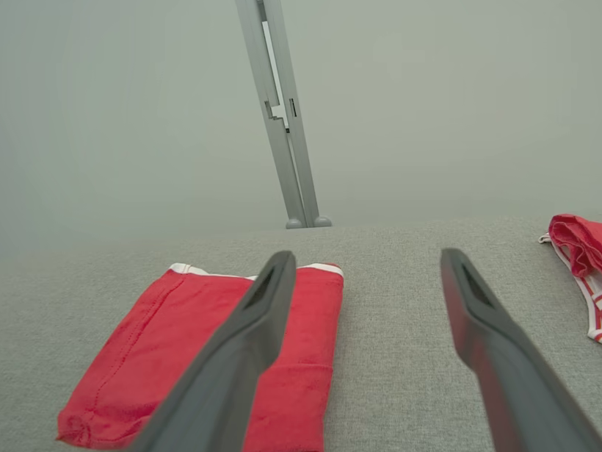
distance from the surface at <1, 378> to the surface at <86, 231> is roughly 729 mm
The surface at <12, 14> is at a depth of 785 mm.
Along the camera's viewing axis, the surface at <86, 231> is 1001 mm out.
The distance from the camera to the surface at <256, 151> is 804 mm.
